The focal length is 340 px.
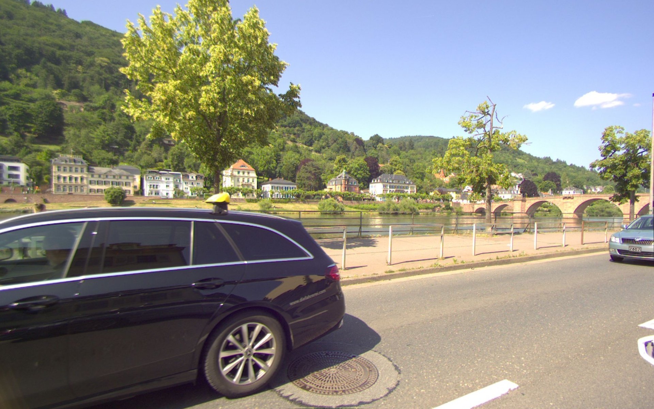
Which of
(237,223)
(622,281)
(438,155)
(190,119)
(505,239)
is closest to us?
(237,223)

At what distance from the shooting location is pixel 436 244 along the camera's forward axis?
37.7 ft

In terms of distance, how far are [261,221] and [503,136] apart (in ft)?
52.1

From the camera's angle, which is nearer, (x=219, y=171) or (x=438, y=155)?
(x=219, y=171)

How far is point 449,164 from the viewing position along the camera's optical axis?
17.1 metres

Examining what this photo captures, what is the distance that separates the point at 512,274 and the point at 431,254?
2226 mm

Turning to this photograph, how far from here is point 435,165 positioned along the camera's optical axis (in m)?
17.2

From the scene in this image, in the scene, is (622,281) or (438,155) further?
(438,155)

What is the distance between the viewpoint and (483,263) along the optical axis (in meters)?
9.18

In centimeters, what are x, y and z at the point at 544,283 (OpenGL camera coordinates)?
(430, -147, -669)

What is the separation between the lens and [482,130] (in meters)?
15.6

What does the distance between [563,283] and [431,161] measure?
1177 centimetres

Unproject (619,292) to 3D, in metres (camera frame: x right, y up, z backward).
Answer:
(5.26, -1.49, -6.08)

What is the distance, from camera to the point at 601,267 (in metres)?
8.59

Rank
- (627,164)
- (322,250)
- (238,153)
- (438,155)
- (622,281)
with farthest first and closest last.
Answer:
(627,164) → (438,155) → (238,153) → (622,281) → (322,250)

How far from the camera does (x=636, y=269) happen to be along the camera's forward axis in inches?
330

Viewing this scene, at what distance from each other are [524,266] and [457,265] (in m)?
1.76

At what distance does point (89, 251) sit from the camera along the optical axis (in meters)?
2.76

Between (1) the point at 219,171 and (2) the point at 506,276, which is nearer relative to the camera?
(2) the point at 506,276

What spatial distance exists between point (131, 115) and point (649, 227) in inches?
589

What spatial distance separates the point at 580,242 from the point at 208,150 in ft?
48.4

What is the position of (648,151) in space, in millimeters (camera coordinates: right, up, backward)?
(18201, 3015, -19135)

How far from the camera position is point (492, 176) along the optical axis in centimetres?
1567
